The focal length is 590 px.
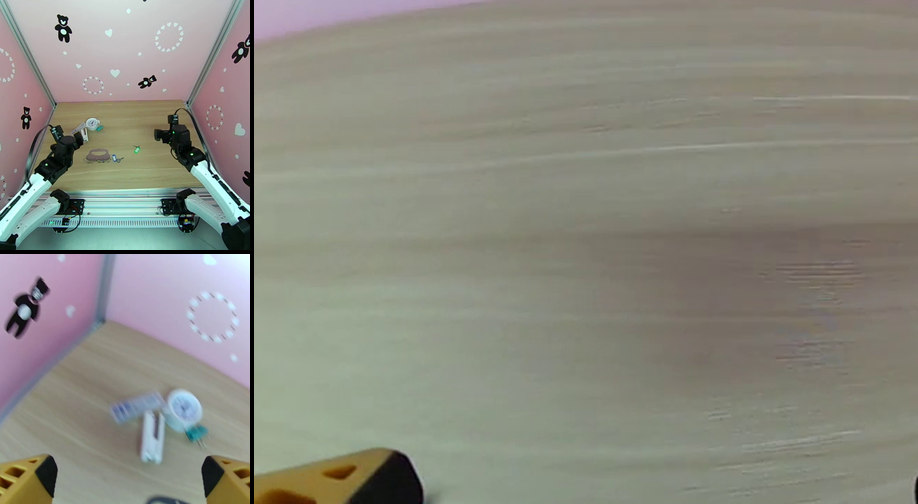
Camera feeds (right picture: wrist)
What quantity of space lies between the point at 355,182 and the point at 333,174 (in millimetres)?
26

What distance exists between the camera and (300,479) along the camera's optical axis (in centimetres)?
8.1

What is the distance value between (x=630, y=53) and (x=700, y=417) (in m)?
0.301

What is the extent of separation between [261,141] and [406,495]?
0.491 metres

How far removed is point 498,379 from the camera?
0.339 metres

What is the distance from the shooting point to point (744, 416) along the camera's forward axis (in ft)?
1.012

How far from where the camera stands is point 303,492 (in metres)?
0.078

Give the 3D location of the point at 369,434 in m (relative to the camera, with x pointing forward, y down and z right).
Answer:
(0.329, 0.114, -0.136)

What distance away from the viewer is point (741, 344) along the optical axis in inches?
13.00

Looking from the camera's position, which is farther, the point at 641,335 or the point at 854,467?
the point at 641,335

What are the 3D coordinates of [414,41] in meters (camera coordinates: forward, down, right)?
(0.516, -0.196, -0.169)

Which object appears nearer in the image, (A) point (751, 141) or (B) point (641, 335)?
(B) point (641, 335)

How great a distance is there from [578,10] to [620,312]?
0.987 ft

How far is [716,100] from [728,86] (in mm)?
19

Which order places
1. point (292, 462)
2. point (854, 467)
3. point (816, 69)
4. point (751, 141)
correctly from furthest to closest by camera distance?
point (816, 69), point (751, 141), point (292, 462), point (854, 467)

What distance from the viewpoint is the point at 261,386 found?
0.352 m

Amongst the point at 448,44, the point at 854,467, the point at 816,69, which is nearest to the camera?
the point at 854,467

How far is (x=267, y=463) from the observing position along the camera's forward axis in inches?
12.70

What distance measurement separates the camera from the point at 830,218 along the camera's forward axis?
364 millimetres

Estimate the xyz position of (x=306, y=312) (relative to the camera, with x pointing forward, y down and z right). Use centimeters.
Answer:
(37.9, 4.6, -20.0)

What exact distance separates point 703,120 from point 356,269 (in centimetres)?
27.5

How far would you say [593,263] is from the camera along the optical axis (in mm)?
371

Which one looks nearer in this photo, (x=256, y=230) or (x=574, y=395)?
(x=574, y=395)
